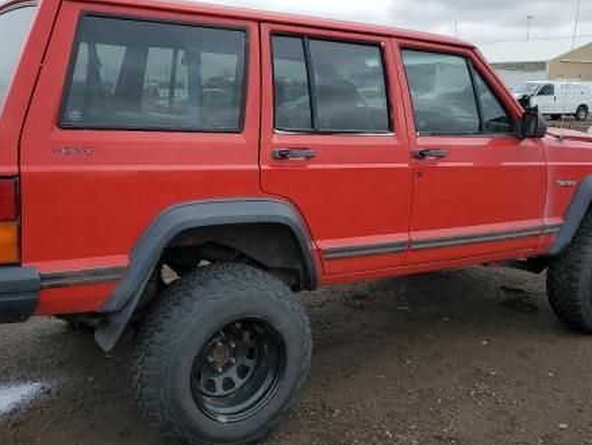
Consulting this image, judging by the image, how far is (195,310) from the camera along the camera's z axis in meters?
2.71

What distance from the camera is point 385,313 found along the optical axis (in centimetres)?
477

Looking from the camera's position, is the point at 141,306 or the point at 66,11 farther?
the point at 141,306

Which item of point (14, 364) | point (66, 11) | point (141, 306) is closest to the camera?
point (66, 11)

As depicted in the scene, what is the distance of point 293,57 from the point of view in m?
3.08

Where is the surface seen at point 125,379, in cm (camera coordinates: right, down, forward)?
(-97, 89, 362)

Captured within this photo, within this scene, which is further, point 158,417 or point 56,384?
point 56,384

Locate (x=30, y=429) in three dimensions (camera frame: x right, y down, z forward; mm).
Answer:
(-1285, 1000, 3096)

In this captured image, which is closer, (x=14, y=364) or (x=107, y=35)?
(x=107, y=35)

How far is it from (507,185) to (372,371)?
1.36 meters

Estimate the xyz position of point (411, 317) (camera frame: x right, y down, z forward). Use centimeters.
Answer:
(85, 69, 471)

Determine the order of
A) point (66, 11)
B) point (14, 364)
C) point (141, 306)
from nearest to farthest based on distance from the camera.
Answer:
point (66, 11)
point (141, 306)
point (14, 364)

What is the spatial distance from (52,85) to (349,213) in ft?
4.90

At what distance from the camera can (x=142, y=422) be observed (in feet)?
10.4

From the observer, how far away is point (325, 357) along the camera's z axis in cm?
398

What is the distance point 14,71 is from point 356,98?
1630 millimetres

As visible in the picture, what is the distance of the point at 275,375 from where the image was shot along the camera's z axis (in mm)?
3018

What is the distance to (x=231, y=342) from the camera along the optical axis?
2.99 meters

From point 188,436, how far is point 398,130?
1.82 metres

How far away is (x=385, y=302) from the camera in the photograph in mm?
5000

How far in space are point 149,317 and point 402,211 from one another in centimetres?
142

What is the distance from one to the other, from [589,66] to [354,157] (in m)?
53.6

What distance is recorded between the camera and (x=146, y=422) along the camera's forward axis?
9.15 feet
